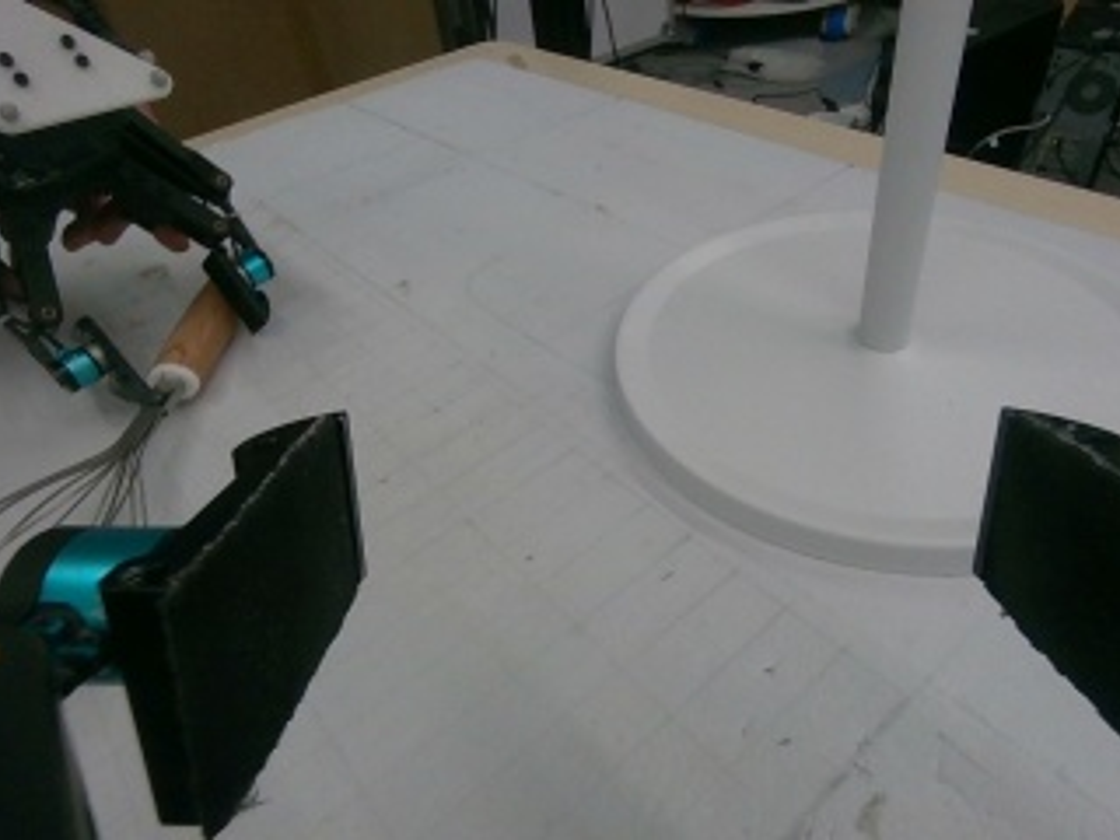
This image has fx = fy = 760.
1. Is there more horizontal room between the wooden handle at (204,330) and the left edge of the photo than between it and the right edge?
No.
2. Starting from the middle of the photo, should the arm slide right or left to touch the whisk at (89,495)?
Left.
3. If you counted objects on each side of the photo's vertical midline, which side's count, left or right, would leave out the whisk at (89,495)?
Right.
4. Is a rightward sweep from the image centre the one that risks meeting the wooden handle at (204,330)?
No.
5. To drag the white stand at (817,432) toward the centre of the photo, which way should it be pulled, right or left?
Left.
